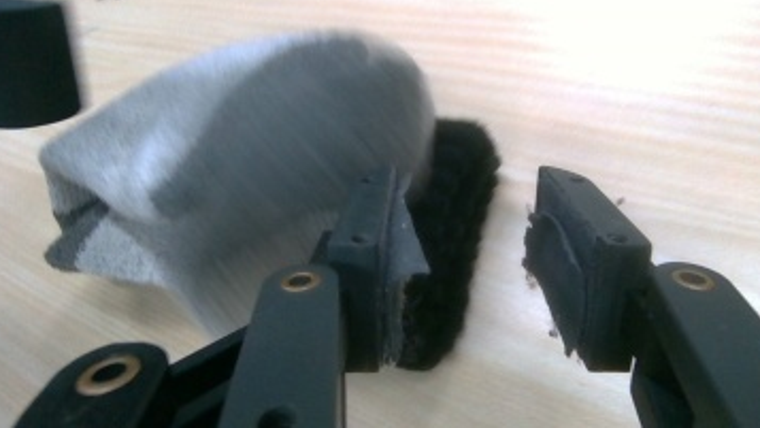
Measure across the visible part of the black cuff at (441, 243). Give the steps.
Real size ≈ 10.6 cm
Edge pixels: (410, 369), (472, 121)
Size in the image = √((472 − 410)² + (369 − 121)²) = 256 px
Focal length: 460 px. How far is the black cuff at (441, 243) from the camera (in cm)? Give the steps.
Depth = focal length × real size / size in the image = 460 × 10.6 / 256 = 19.0 cm
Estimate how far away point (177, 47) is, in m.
0.301
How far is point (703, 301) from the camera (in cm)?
6.5
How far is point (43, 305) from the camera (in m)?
0.225
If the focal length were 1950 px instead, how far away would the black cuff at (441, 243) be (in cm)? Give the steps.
Depth = focal length × real size / size in the image = 1950 × 10.6 / 256 = 80.7 cm
